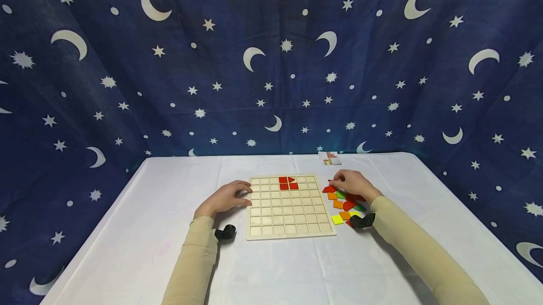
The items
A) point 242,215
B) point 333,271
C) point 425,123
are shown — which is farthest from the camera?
point 425,123

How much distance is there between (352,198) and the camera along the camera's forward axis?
580 millimetres

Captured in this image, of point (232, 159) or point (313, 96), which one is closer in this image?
point (313, 96)

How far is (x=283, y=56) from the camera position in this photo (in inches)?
21.97

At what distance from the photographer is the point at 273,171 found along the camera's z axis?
0.663 meters

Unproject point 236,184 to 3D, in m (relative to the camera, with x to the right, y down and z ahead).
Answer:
(-0.093, 0.098, 0.542)

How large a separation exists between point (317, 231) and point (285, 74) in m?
0.493

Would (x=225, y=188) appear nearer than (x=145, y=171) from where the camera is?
Yes

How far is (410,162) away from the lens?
720 mm

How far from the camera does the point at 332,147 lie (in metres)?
0.761

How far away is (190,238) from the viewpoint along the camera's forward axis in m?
0.412

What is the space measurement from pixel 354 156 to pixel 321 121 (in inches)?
7.72

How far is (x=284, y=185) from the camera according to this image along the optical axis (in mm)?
618

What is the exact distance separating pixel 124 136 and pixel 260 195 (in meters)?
0.494

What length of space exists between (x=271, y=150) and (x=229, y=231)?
0.366 metres

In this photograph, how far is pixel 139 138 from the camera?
2.246 feet

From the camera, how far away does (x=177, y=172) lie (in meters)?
0.662

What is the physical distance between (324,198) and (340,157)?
0.225m

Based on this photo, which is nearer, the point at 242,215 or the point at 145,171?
the point at 242,215

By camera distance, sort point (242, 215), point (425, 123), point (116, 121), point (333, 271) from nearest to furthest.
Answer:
point (333, 271) → point (242, 215) → point (116, 121) → point (425, 123)

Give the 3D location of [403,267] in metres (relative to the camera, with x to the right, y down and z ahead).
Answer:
(0.291, 0.279, 0.432)

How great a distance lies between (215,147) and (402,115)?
672 millimetres

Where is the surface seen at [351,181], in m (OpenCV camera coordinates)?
(0.219, 0.087, 0.534)
